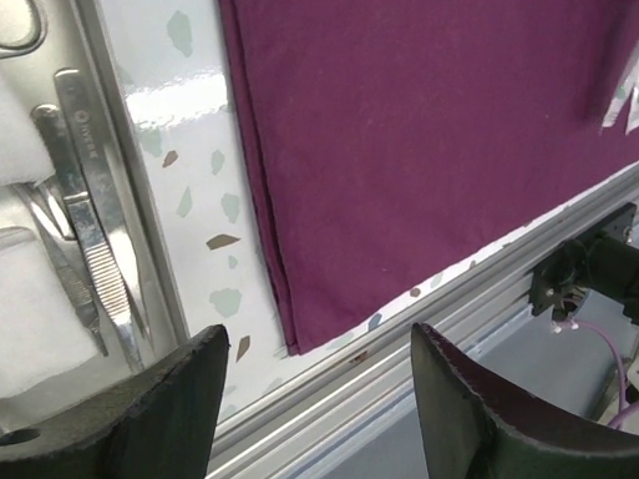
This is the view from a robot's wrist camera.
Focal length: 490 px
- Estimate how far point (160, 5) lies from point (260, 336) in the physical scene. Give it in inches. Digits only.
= 7.4
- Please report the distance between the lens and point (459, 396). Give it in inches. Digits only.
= 3.6
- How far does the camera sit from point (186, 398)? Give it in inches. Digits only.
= 4.2
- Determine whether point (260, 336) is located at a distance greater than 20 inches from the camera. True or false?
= false
